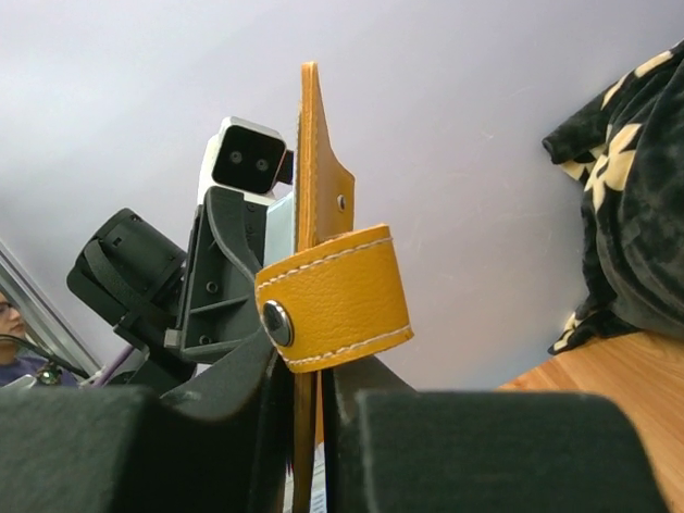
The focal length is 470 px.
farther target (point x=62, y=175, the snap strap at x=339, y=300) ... point x=62, y=175
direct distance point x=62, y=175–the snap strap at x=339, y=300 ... 26.3 inches
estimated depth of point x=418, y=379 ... 3.4 inches
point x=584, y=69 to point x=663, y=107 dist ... 6.0 inches
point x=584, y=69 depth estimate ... 24.3 inches
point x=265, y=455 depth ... 3.2 inches
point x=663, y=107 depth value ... 19.5 inches
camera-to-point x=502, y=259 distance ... 26.8 inches
